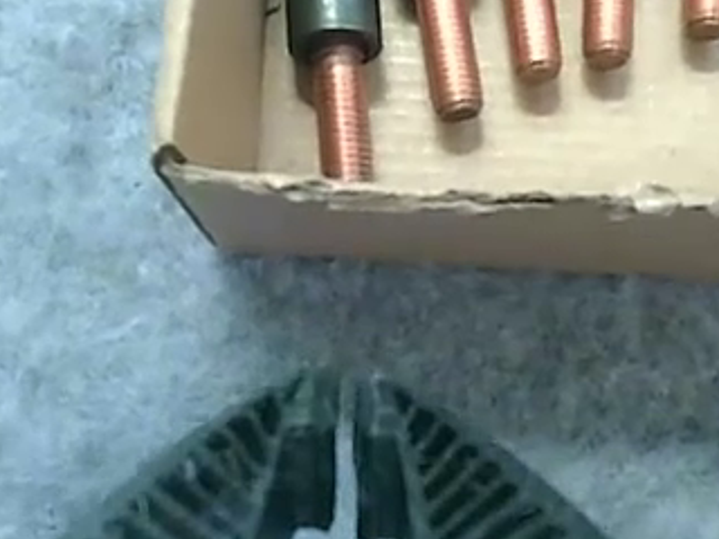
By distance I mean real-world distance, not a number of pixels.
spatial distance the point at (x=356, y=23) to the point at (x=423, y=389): 6.8 cm.
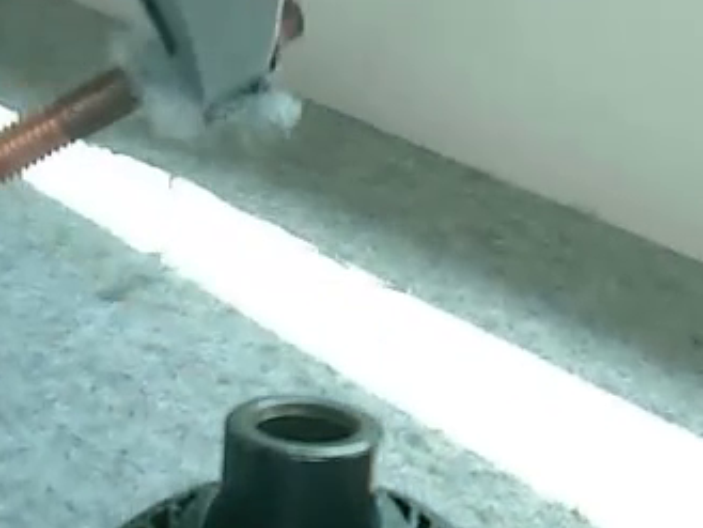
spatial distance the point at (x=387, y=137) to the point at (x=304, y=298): 17.3 cm.
